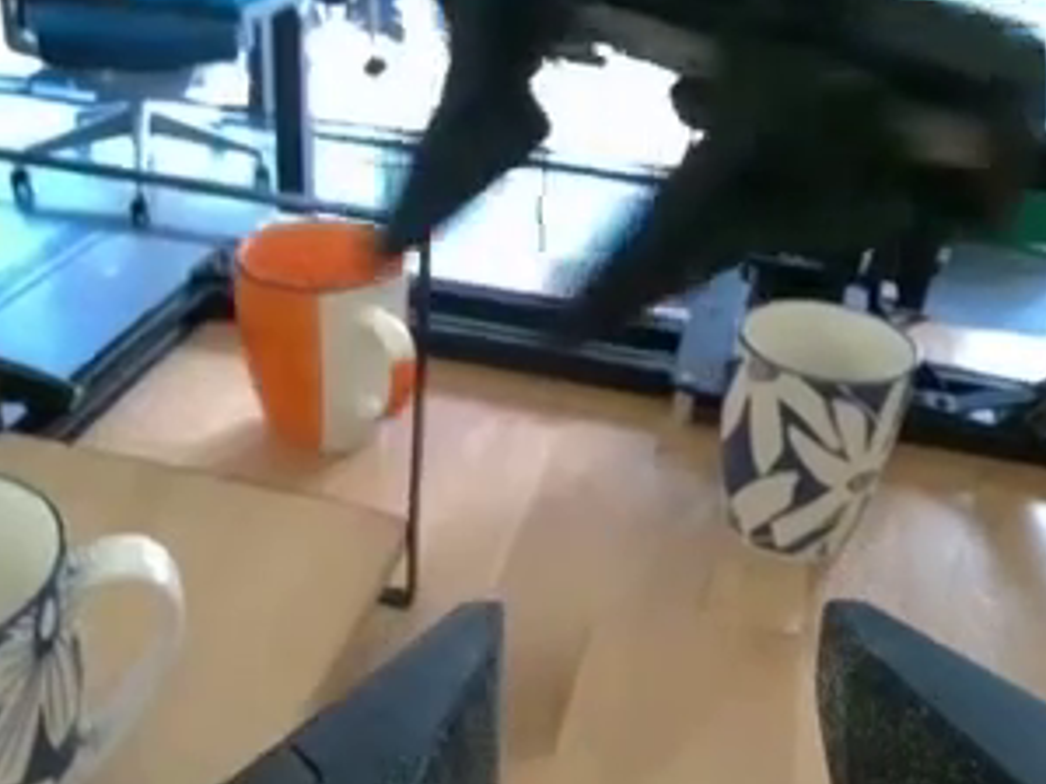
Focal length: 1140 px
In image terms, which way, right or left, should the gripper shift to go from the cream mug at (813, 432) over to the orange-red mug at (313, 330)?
Left

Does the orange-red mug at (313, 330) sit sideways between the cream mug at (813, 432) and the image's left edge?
Yes

